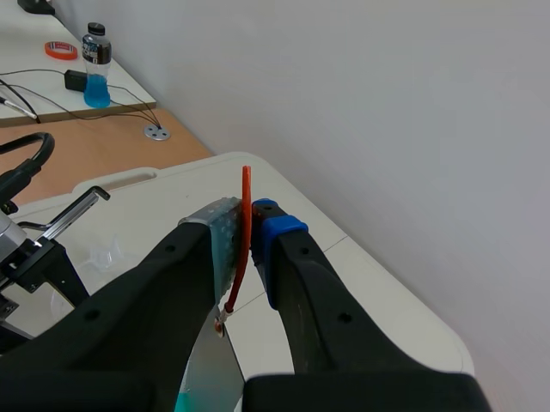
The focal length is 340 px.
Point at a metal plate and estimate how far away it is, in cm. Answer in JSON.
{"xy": [155, 133], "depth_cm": 97.8}
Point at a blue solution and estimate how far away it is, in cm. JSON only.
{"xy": [96, 93], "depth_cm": 94.6}
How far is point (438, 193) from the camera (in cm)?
60.6
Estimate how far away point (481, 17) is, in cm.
48.3
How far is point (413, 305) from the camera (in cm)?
54.0
